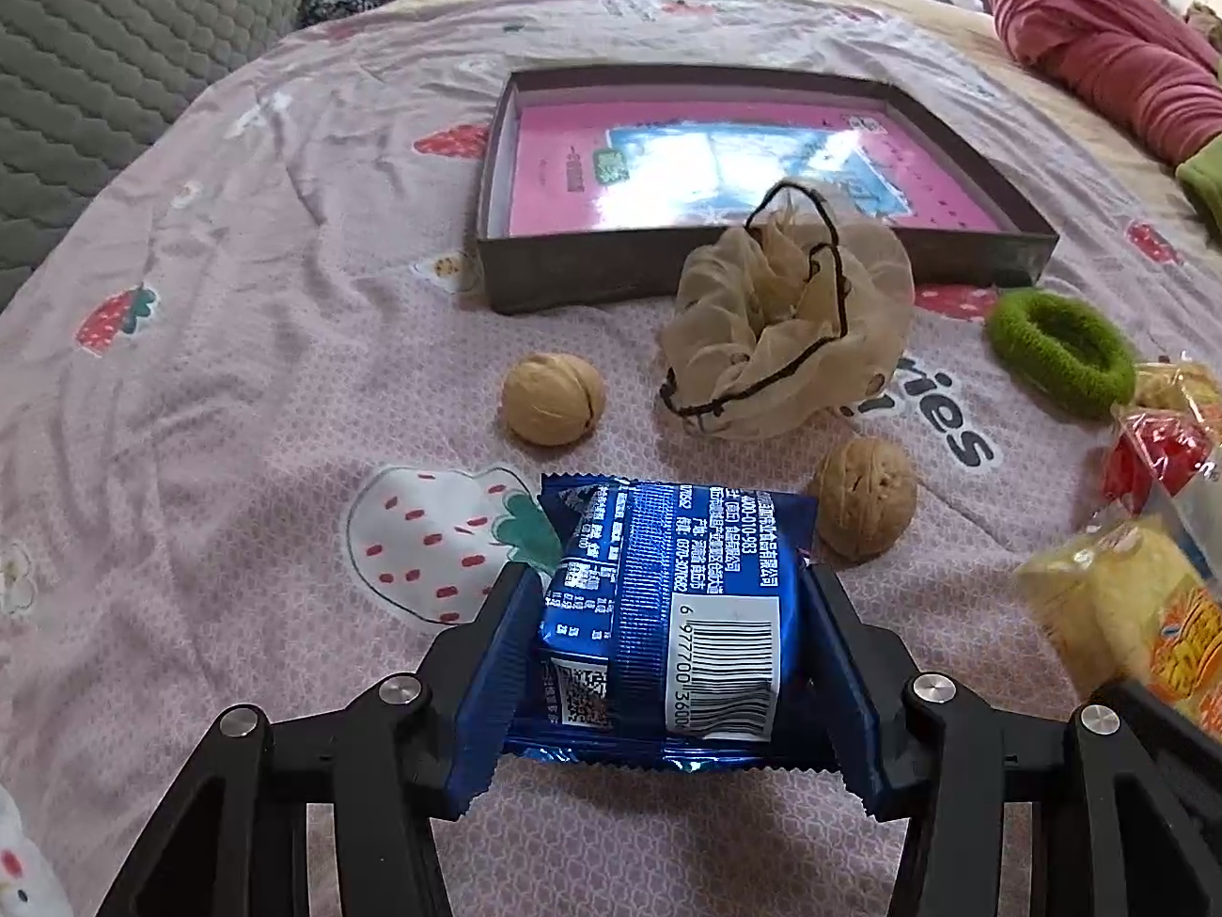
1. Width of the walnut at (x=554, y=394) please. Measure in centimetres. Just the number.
3.4
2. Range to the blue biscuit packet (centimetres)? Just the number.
10.5
